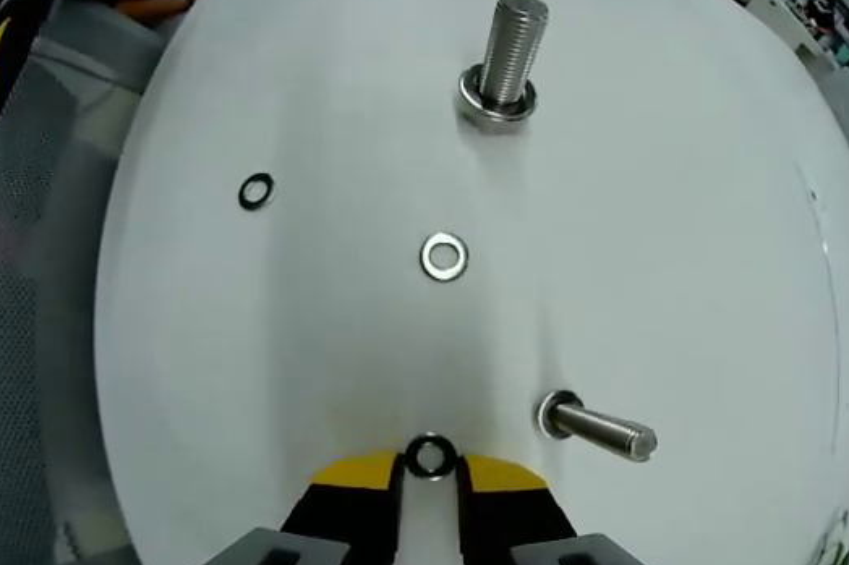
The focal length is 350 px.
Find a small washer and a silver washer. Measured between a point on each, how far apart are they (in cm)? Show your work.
Small washer: pixel (415, 446), depth ≈ 12.1 cm
Silver washer: pixel (441, 274), depth ≈ 13.0 cm
Offset across the image ≈ 6.5 cm
Depth offset = 13.0 − 12.1 = 0.9 cm
Total distance = √(offset across the image² + depth offset²) = √(6.5² + 0.9²) = 6.6 cm
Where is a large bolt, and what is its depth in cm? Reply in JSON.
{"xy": [498, 96], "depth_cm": 12.3}
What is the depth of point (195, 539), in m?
0.113
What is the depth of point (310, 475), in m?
0.119
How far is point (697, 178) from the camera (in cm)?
13.9
